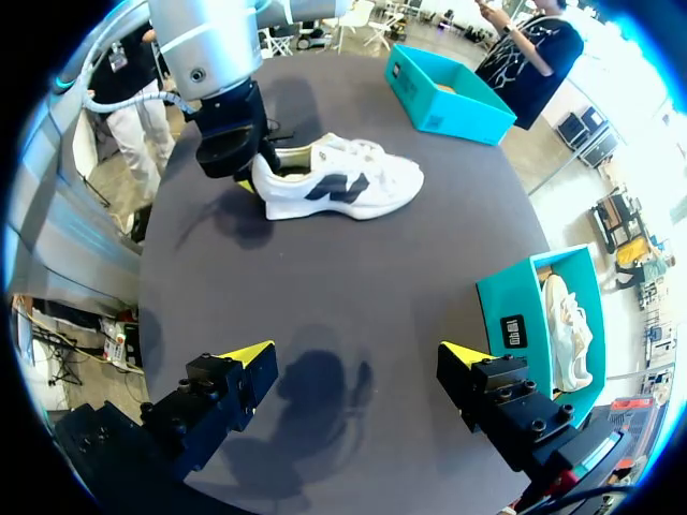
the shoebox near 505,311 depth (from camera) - 316 mm
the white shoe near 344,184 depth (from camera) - 318 mm
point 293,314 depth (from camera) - 321 mm
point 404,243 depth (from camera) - 389 mm
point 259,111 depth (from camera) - 196 mm
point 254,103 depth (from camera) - 181 mm
